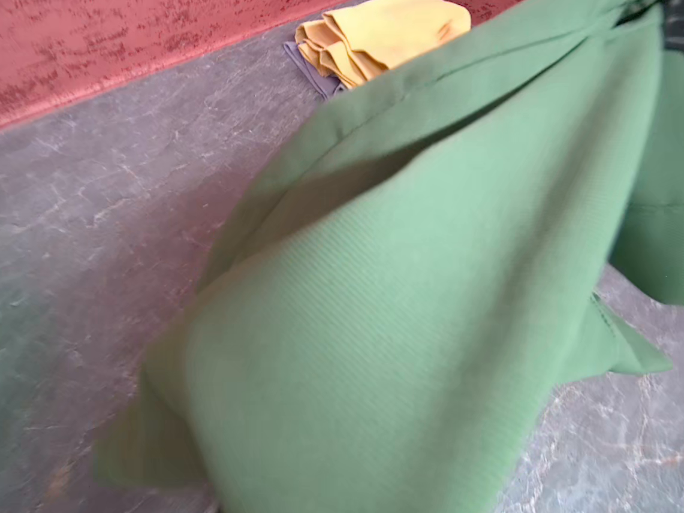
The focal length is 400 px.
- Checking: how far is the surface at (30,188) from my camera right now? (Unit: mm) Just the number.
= 376
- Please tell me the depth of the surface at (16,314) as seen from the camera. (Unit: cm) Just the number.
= 31.3
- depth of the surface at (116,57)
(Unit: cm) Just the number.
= 47.5
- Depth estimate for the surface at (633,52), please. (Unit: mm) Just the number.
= 105
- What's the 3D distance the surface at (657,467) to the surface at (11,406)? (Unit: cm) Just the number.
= 48.1
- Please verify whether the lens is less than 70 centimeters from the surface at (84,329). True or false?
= True
